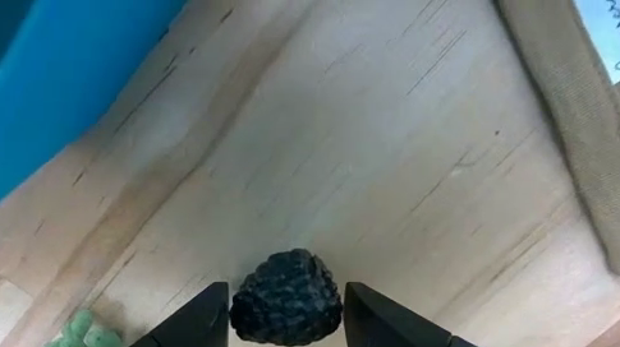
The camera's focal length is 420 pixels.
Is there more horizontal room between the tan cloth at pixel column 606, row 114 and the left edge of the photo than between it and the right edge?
yes

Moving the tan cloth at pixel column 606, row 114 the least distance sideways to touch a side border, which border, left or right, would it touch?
right

